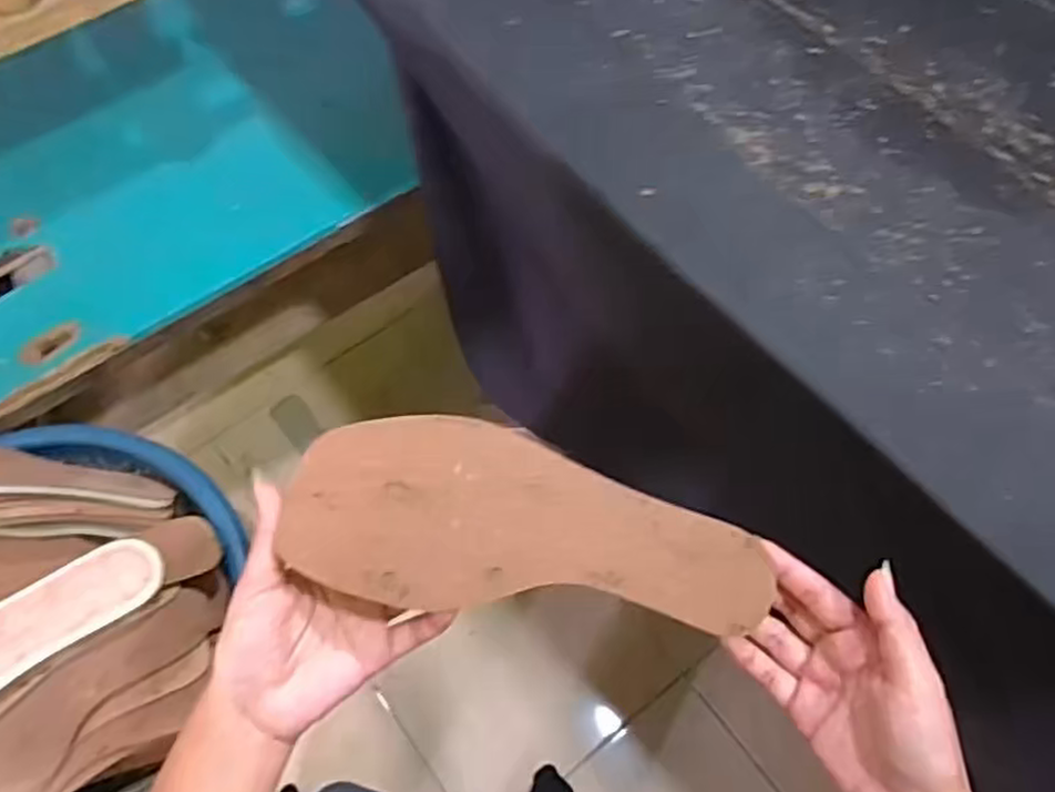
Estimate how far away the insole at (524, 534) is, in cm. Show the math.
Opposite edges: (276, 524), (769, 561)
Actual size: about 23.1 cm
Size in the image = sqrt((769 - 276)^2 + (561 - 524)^2) = 494 px
Focal length: about 770 px
Distance from the camera = focal length * actual size / size in the image = 770 * 23.1 / 494 = 36.0 cm
